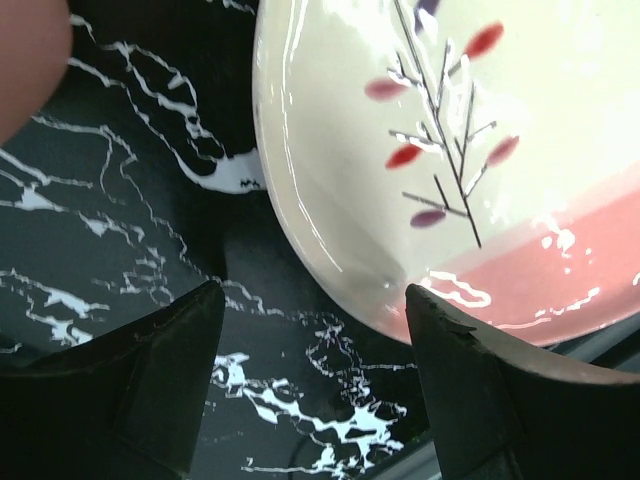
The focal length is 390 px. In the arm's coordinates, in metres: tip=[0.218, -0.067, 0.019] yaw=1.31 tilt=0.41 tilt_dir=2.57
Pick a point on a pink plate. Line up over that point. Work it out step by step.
Pink plate: at (480, 120)
Spot straight below the gripper: (313, 278)
Gap right in the picture ≈ 0.054 m
Gap up in the picture ≈ 0.064 m
Picture right, in the arm's axes = (cos(yaw), sin(yaw)) = (cos(1.31), sin(1.31)) = (0.258, 0.966)
Picture up, in the arm's axes = (-sin(yaw), cos(yaw)) = (-0.966, 0.258)
Move = gap right × picture right + gap up × picture up = 0.054 × (0.258, 0.966) + 0.064 × (-0.966, 0.258) = (-0.048, 0.069) m
Target = tip + move = (0.218, -0.067) + (-0.048, 0.069) = (0.170, 0.002) m
Length of the move = √((-0.048)² + 0.069²) = 0.084 m
Lined up to begin with (within 0.02 m)? 0.084 ≥ 0.02, so no
